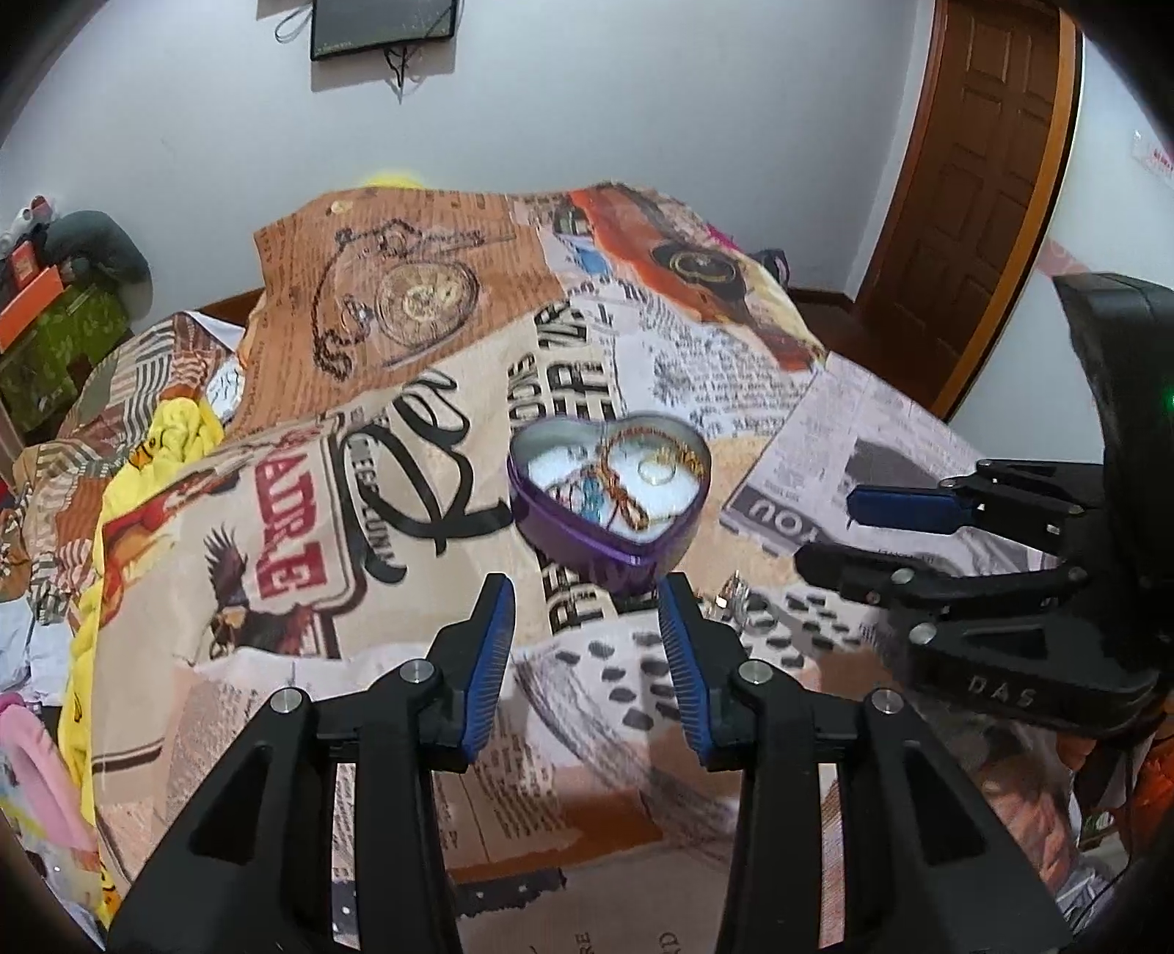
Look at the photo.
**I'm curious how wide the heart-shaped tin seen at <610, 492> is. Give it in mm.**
86 mm.

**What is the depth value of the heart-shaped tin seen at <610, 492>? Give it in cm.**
20.7 cm.

